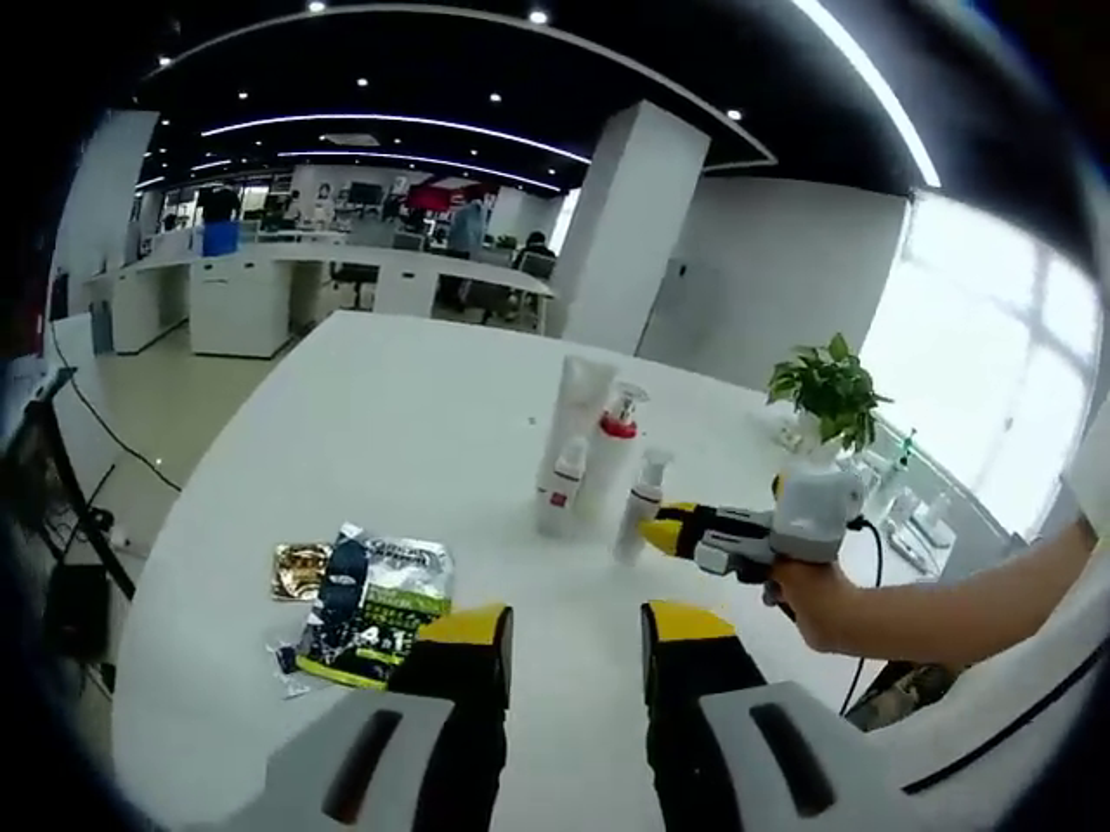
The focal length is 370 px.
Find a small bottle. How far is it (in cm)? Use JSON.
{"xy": [614, 434], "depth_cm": 37.8}
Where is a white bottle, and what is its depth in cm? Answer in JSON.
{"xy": [646, 494], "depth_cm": 34.2}
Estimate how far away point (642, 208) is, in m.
2.37
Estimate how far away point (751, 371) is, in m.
2.62
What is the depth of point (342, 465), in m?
0.37
